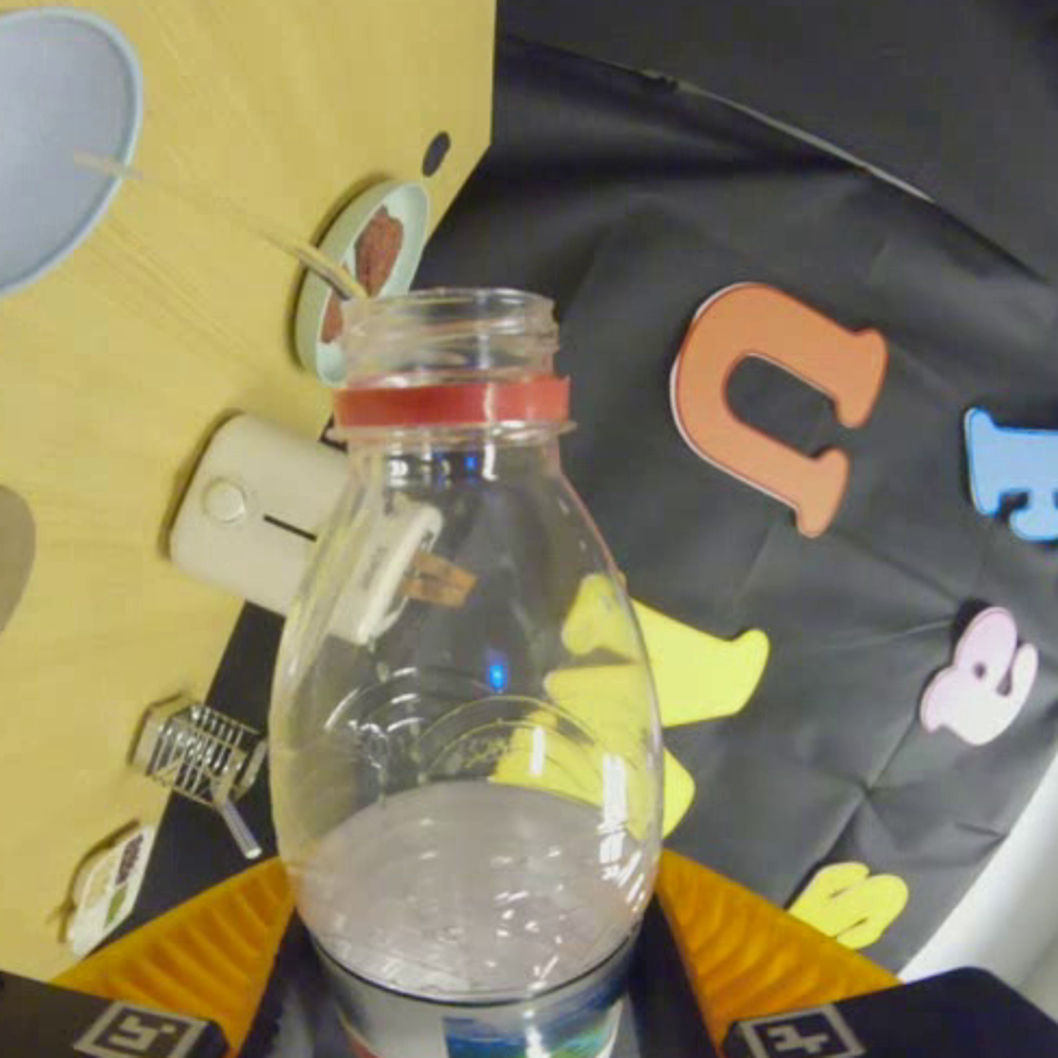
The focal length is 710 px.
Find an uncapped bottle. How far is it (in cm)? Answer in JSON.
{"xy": [467, 697], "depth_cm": 9.0}
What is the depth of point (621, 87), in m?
0.804
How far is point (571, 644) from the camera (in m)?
0.092
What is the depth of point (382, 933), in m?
0.093
